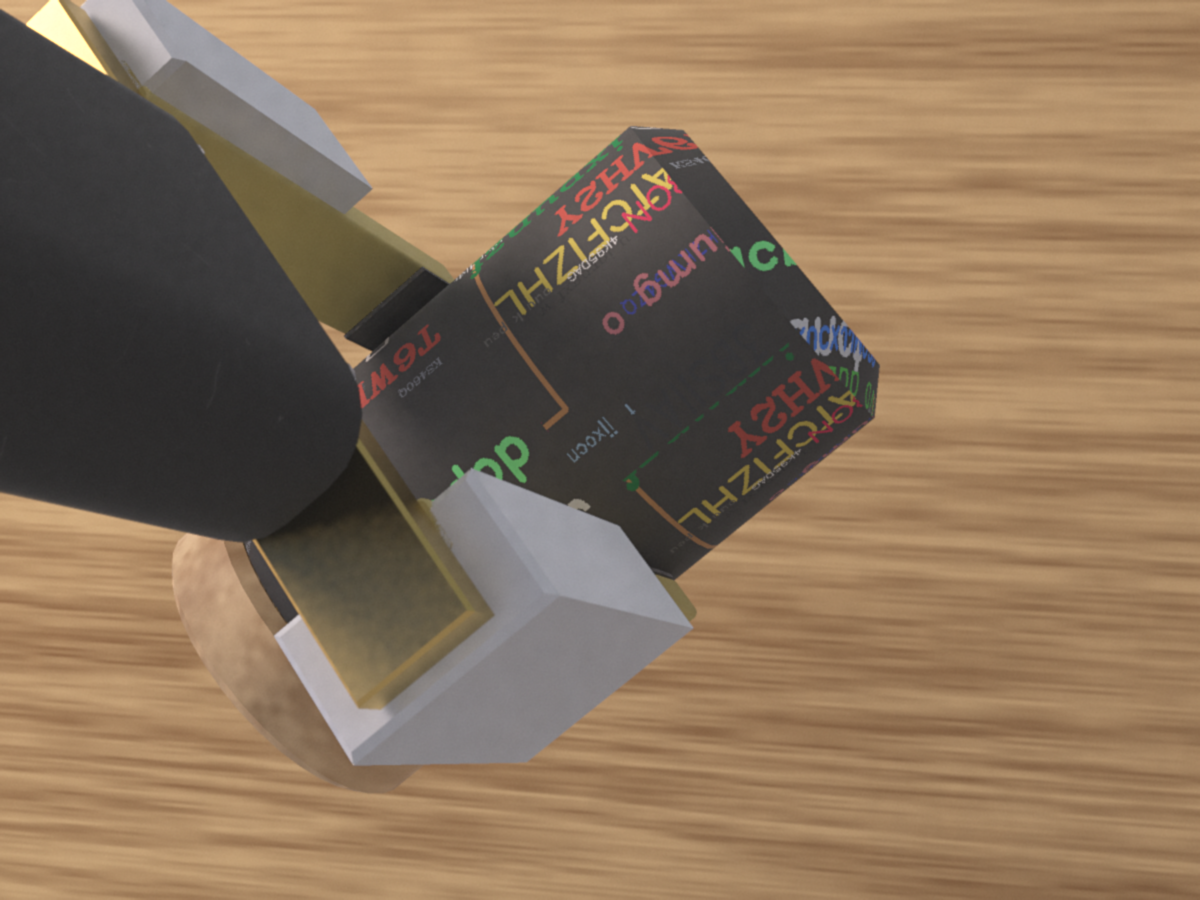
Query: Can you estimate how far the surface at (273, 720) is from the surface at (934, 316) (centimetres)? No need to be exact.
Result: Around 40 cm.
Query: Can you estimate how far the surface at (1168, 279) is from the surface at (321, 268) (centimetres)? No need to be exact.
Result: Around 41 cm.
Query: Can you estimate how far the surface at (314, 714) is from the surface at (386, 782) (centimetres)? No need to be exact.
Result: Around 2 cm.
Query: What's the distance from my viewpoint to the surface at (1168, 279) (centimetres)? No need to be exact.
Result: Around 58 cm.
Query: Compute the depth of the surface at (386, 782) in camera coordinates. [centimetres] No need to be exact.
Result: Around 27 cm.
